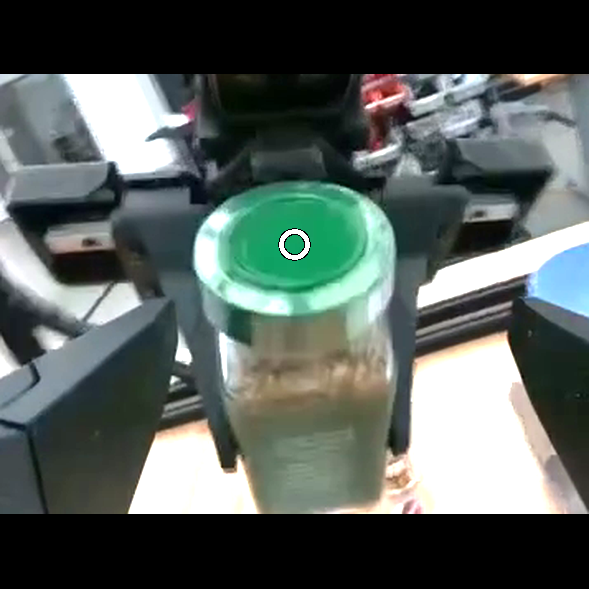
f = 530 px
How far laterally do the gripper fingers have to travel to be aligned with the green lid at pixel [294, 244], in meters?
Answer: left 0.009 m
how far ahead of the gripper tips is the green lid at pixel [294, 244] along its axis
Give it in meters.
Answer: around 0.014 m
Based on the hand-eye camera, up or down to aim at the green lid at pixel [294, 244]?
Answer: up
